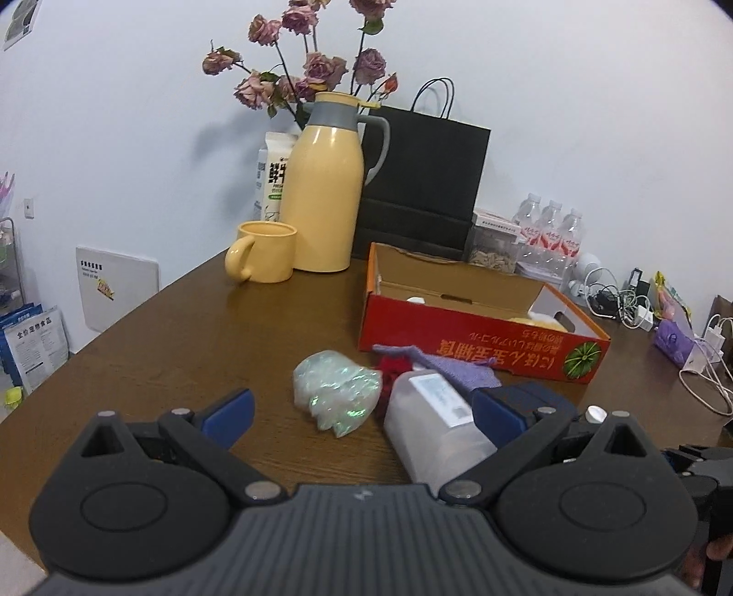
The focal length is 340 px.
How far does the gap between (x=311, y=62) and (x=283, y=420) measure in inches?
22.15

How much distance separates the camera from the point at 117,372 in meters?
0.258

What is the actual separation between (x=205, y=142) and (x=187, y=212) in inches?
7.87

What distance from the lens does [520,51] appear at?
0.592 meters

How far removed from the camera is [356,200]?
57.3 cm

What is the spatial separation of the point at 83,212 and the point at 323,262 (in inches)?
38.10

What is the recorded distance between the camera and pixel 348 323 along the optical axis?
1.425 feet

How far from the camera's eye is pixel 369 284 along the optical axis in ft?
1.221

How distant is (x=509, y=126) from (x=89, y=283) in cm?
140.0

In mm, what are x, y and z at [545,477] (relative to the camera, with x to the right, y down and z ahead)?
(38, 36, 58)

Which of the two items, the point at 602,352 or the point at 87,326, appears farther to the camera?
the point at 87,326

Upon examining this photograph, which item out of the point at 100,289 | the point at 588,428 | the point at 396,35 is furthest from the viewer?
the point at 100,289

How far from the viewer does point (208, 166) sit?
2.544ft

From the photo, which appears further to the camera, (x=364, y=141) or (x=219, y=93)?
(x=219, y=93)

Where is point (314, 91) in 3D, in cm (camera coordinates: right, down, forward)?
(-8.7, -37.6, 51.0)

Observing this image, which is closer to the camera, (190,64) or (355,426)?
(355,426)

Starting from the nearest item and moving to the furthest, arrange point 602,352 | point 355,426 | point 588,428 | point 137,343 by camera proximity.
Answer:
point 588,428, point 355,426, point 137,343, point 602,352

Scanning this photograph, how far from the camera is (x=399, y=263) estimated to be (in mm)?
565

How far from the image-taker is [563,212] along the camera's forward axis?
0.738 m

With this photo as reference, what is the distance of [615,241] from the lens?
2.438 feet

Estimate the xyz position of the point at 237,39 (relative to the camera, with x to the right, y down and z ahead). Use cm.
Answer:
(-32.5, -68.5, 63.4)

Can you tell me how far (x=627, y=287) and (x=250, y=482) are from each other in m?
1.074

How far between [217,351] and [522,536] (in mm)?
336
